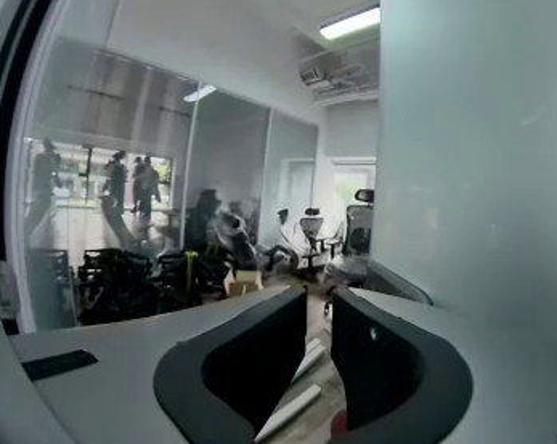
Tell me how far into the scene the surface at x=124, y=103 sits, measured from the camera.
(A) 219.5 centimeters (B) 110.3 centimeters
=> A
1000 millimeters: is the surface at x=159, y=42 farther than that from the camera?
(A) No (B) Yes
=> B
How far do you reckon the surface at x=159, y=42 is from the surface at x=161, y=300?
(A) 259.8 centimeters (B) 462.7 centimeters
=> A
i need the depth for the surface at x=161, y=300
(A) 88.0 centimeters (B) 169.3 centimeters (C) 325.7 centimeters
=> B
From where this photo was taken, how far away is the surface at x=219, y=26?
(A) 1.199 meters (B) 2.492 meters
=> B
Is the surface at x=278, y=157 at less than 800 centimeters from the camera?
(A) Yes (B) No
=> A
